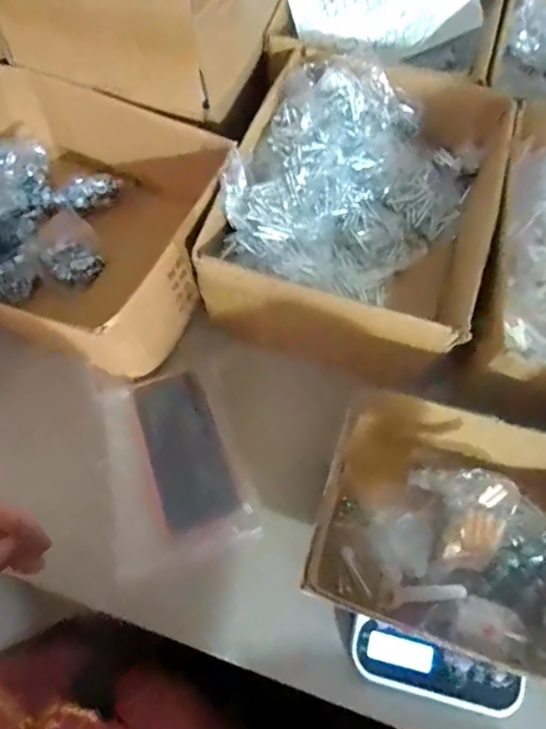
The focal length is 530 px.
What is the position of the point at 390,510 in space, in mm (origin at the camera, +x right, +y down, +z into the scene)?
(103, 128, 467)

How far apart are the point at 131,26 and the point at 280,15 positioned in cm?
19.1

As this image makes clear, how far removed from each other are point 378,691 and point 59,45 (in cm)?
73.4

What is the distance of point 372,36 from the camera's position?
27.05 inches

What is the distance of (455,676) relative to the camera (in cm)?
44.8

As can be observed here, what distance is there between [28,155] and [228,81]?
26.3cm

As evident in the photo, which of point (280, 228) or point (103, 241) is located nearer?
point (280, 228)

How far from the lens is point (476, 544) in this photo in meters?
0.386

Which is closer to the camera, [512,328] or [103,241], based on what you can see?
[512,328]

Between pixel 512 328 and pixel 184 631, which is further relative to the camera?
pixel 512 328

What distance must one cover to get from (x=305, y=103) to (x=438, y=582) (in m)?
0.493

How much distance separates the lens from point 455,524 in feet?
1.373

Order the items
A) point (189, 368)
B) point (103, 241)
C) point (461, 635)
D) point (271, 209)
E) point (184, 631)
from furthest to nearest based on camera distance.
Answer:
point (103, 241) → point (189, 368) → point (271, 209) → point (184, 631) → point (461, 635)

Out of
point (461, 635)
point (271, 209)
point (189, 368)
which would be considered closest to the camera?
point (461, 635)

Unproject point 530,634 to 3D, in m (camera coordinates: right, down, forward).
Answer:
(0.207, 0.217, 0.430)

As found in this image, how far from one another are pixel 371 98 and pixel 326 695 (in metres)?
0.589

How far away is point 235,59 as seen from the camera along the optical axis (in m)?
0.583

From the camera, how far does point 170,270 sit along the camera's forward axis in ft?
1.703

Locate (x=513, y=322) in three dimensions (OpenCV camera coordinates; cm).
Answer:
(25.6, -4.5, 56.7)

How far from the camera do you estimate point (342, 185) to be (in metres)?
0.593

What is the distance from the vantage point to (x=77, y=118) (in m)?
0.680

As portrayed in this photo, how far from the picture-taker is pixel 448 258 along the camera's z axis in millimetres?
640

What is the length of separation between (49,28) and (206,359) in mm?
404
